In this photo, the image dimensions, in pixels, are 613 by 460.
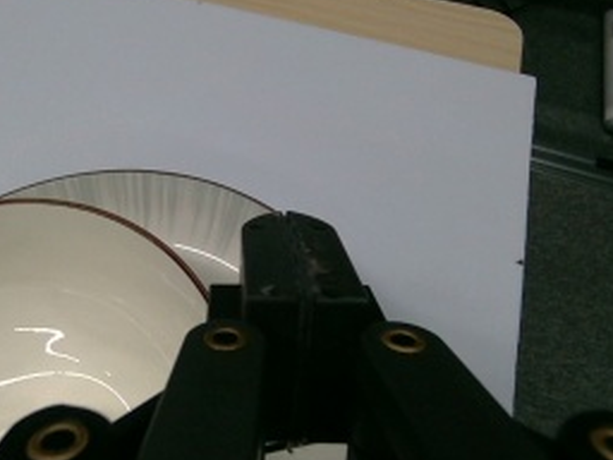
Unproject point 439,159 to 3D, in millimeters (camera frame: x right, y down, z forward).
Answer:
(62, -34, 258)

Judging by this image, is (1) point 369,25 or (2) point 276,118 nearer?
(2) point 276,118

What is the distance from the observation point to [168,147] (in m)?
0.241

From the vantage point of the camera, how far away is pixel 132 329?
0.471 feet

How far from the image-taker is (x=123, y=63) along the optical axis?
0.271 metres

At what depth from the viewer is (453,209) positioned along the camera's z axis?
242mm

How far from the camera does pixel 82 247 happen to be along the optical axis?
0.134m

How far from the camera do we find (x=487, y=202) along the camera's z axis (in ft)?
0.810

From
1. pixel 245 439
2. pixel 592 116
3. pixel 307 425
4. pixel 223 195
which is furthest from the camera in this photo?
pixel 592 116

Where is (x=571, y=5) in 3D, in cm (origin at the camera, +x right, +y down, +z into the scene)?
(77.8, -66.9, 165.2)

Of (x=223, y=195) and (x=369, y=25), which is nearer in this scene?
(x=223, y=195)

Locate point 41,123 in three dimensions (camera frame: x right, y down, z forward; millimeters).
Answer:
(-130, -53, 240)

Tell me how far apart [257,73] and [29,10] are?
0.148 meters

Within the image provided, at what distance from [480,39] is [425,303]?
0.719ft

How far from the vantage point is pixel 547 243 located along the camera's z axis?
1137 mm

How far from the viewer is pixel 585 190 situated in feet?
4.033

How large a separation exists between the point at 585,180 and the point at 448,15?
1021mm

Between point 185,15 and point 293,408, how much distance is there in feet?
0.915

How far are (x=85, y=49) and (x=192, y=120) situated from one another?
0.280 ft

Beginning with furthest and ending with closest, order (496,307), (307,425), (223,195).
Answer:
1. (496,307)
2. (223,195)
3. (307,425)

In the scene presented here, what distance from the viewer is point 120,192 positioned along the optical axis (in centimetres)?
19.3

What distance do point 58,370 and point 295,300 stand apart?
0.103m
